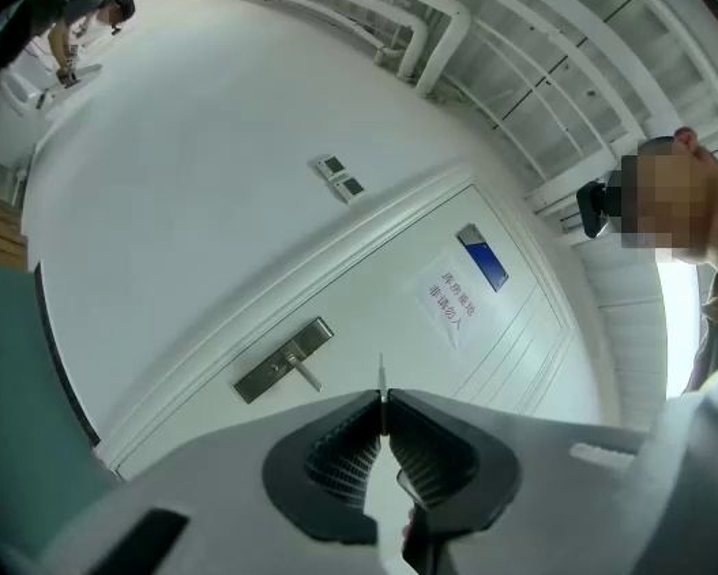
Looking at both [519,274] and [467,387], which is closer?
[467,387]

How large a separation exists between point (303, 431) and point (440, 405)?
0.06 meters

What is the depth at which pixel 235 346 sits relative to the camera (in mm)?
553

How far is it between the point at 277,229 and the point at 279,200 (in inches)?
4.08

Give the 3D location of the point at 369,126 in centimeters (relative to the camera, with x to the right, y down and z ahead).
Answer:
(3.6, -68.1, 74.0)

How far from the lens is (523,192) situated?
2.826 ft

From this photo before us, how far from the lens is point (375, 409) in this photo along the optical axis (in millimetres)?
92

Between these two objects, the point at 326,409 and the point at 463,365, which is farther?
the point at 463,365

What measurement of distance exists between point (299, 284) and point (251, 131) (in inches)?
25.55

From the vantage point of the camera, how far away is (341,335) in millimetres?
618

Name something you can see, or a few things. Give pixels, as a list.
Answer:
- blade (382, 379)

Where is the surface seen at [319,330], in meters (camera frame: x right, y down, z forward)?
(-0.119, 0.128, 0.603)

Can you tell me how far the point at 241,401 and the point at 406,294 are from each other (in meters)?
0.62

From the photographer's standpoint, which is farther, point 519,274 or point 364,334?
point 519,274

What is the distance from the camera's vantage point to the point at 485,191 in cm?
79.9

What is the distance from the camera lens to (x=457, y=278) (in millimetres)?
710

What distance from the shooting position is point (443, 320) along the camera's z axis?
0.68 meters

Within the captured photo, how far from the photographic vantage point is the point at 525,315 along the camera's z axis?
74.5 cm
